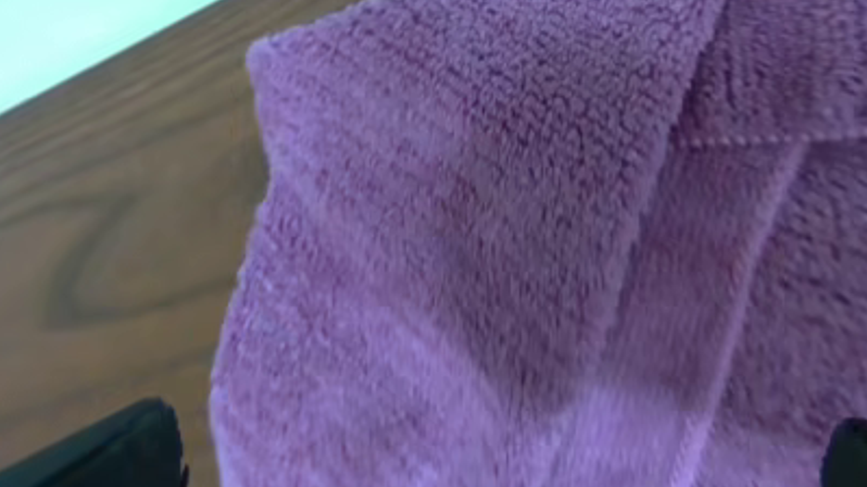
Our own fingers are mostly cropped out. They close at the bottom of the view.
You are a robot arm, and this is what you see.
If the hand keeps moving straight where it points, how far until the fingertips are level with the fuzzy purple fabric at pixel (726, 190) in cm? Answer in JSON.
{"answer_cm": 5.1}
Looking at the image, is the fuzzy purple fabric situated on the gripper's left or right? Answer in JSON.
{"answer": "right"}
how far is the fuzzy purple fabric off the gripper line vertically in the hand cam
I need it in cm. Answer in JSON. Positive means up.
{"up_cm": 1.9}
